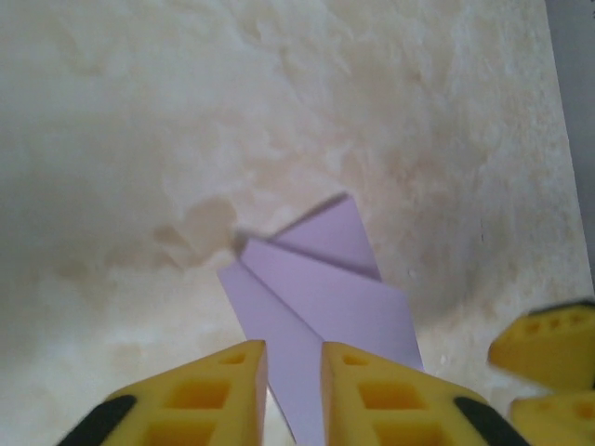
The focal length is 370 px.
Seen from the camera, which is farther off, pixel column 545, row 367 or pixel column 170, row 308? pixel column 545, row 367
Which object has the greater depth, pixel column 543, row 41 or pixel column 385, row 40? pixel column 543, row 41
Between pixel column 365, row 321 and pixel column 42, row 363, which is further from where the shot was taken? pixel column 365, row 321
